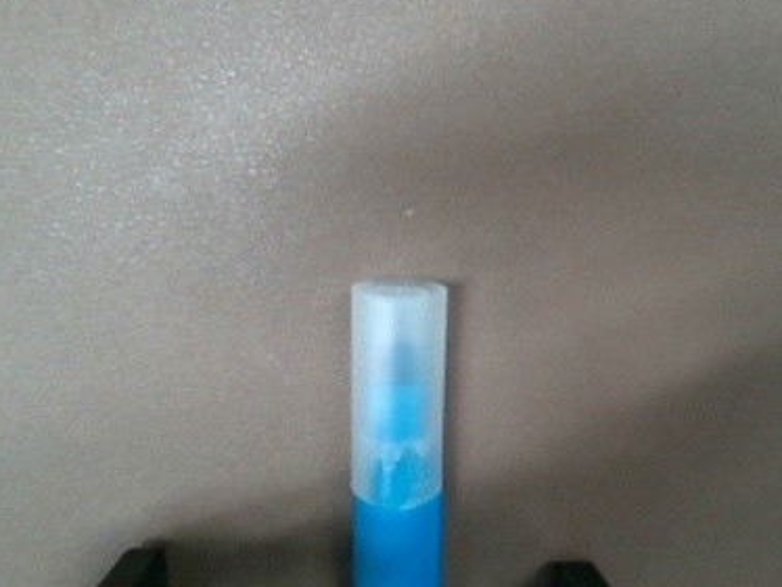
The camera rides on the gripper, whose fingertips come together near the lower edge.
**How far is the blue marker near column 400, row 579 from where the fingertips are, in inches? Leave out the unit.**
1.2

